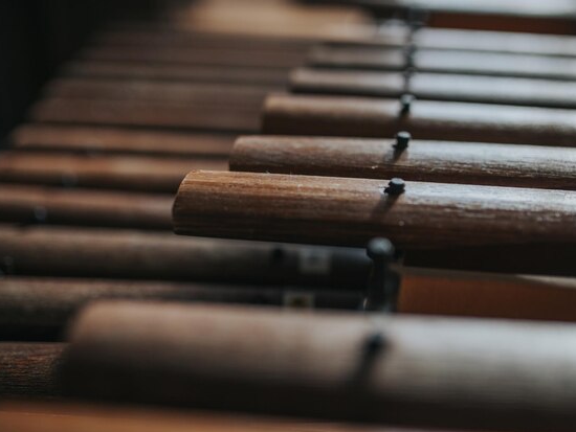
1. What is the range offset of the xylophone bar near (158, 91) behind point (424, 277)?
about 204 mm
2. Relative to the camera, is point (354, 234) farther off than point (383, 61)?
no
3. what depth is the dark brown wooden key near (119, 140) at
about 544 mm
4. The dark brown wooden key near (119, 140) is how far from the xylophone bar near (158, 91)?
about 53 mm
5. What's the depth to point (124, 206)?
about 494 mm
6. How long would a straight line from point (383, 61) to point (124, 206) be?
about 171 mm
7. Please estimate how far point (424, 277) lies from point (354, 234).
about 37 mm
